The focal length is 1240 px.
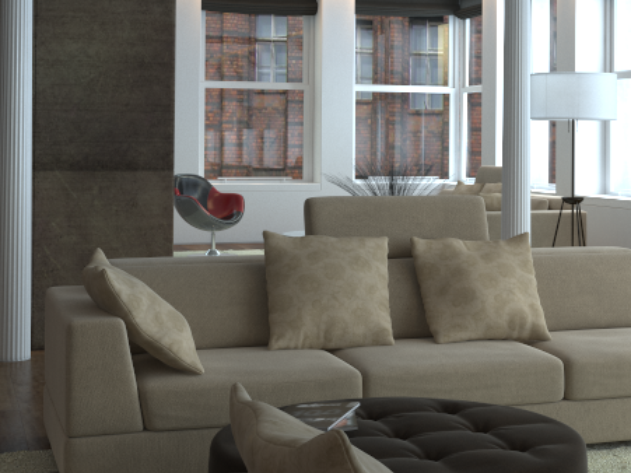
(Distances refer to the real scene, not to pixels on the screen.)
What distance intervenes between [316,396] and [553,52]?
9224mm

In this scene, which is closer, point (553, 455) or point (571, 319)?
point (553, 455)

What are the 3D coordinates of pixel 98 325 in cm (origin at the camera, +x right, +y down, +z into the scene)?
(-70, 28, 414)

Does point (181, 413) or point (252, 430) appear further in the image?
point (181, 413)

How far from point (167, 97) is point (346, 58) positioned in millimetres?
7526

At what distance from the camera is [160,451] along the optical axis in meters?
4.22

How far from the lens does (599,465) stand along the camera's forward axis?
4.47 metres

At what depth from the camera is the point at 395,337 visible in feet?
16.3

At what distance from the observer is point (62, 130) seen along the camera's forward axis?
7.05 metres

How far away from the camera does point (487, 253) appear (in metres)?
5.06

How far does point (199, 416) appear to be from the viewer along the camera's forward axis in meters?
4.24

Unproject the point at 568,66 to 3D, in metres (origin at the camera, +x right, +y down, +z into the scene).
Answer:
(2.44, -1.63, 11.75)

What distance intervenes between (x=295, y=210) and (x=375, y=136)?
4.67ft

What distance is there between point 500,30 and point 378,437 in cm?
1046

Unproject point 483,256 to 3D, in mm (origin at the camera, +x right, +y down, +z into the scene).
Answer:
(683, 83, 5039)

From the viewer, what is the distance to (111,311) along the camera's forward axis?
4.23 metres

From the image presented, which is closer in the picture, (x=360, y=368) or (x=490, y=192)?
(x=360, y=368)

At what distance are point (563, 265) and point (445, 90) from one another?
33.3 ft

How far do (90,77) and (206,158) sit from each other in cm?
742

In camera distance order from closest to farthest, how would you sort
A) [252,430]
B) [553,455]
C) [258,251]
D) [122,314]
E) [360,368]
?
[252,430]
[553,455]
[122,314]
[360,368]
[258,251]

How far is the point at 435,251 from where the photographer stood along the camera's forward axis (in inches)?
199

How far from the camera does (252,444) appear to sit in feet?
6.31

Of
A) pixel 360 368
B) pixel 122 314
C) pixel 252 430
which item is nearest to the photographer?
pixel 252 430
